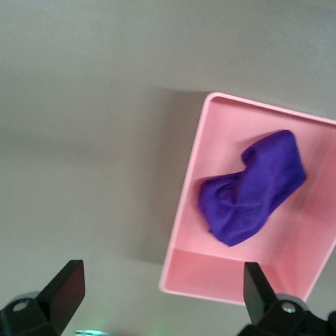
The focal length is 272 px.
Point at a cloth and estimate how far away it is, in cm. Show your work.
Position in the image: (253, 190)
Edges: (208, 224), (299, 154)
Size in pixels = √((299 − 208)² + (224 − 154)²) = 115 px
True size ≈ 19.2 cm
Depth = focal length × true size / size in pixels = 272 × 19.2 / 115 = 45.4 cm
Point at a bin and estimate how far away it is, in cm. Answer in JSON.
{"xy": [197, 266], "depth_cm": 50.0}
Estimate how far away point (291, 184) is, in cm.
46.0
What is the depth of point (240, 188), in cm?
43.0
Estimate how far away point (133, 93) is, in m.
0.414
